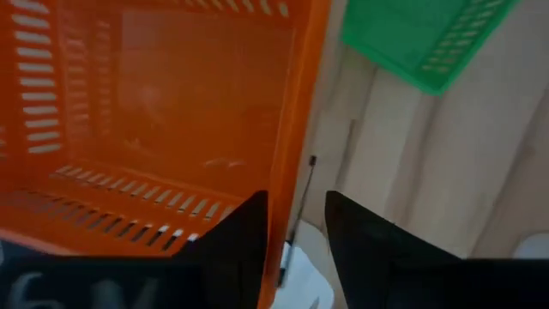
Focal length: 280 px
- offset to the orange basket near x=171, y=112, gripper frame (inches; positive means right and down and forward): [-3.0, -0.9, 3.1]
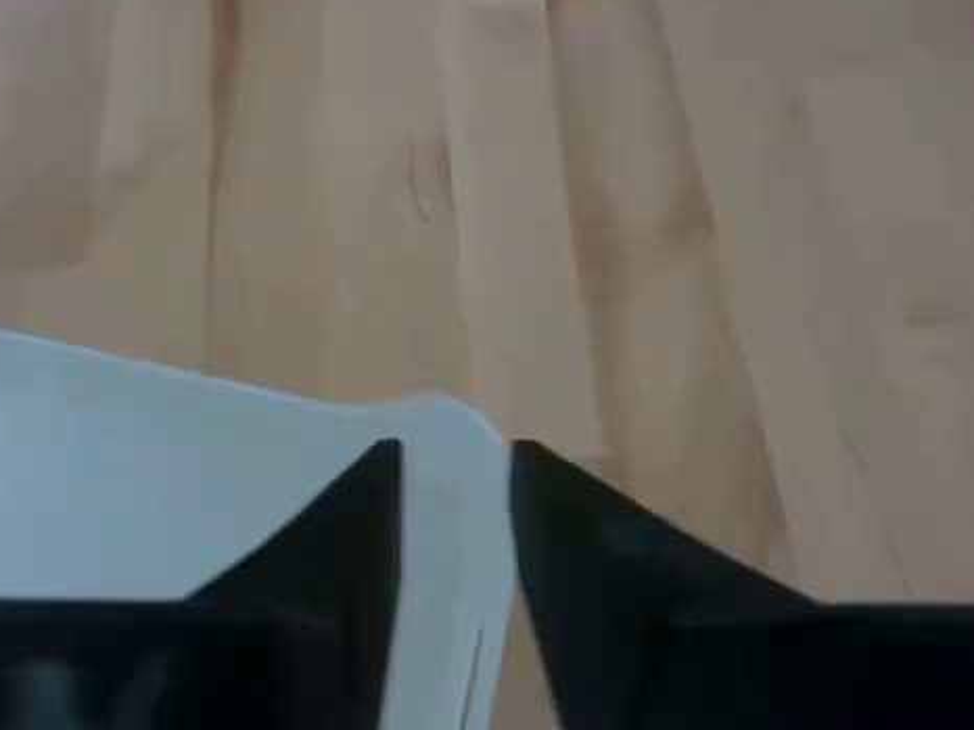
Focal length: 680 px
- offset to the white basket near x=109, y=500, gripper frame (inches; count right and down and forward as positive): [-4.2, 2.5, 3.7]
